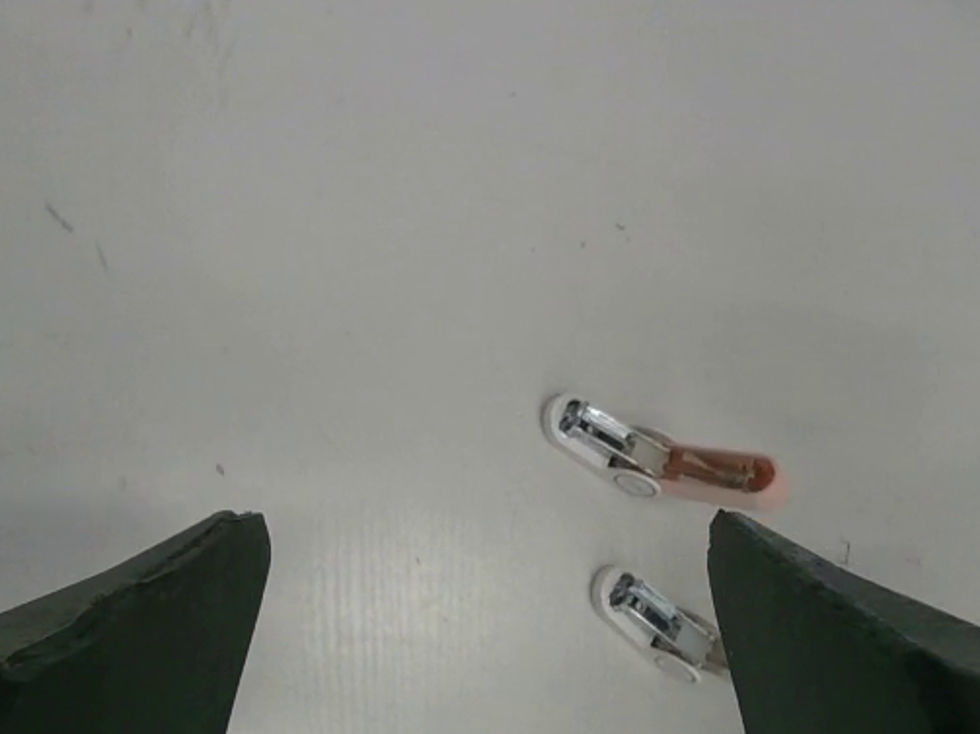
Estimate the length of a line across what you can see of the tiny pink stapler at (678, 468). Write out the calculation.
True span ≈ 10.9 cm
Edges: (545, 426), (782, 502)
Span in pixels = √((782 - 545)² + (502 - 426)²) = 249 px
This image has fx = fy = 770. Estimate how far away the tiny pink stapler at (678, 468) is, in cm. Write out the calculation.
Distance = focal length × true span / span in pixels = 770 × 10.9 / 249 = 33.7 cm
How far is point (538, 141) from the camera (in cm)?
38.5
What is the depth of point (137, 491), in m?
0.28
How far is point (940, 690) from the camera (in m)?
0.07
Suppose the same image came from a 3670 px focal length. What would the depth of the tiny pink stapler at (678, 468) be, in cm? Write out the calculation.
Distance = focal length × true span / span in pixels = 3670 × 10.9 / 249 = 160.7 cm
